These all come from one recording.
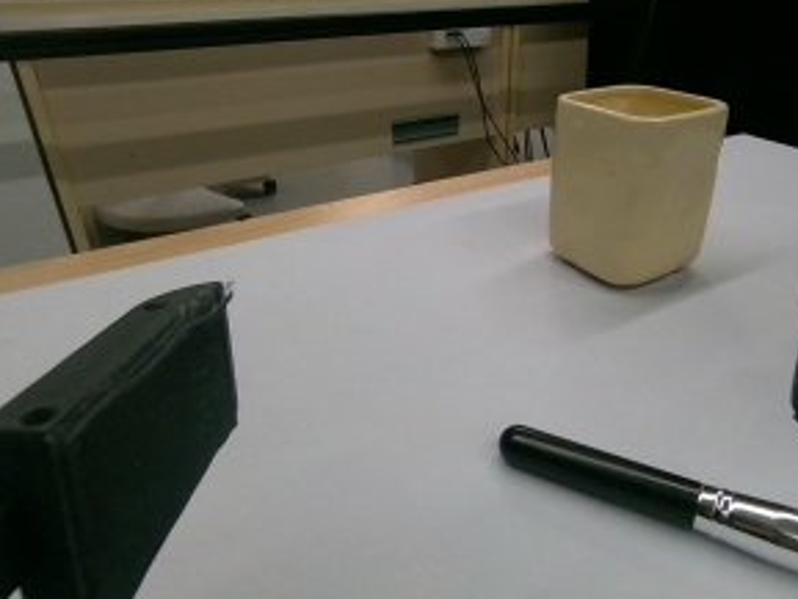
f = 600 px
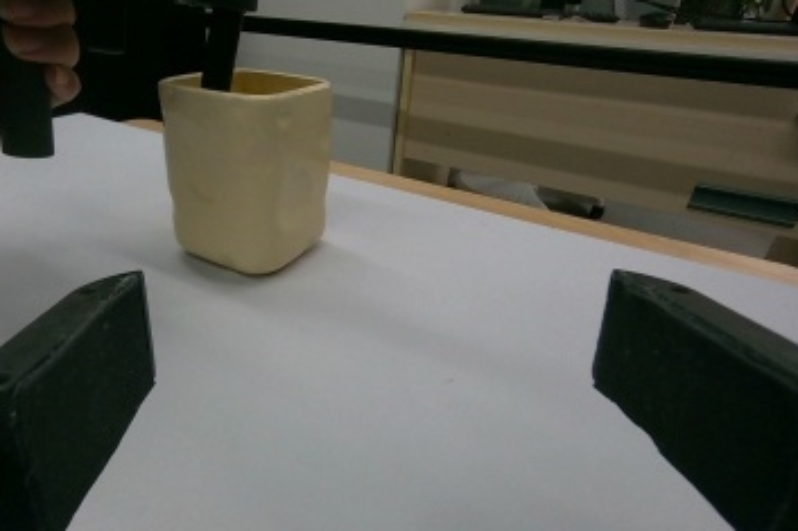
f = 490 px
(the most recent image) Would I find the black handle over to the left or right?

Left.

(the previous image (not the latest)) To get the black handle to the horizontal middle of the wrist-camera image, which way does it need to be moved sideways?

Left.

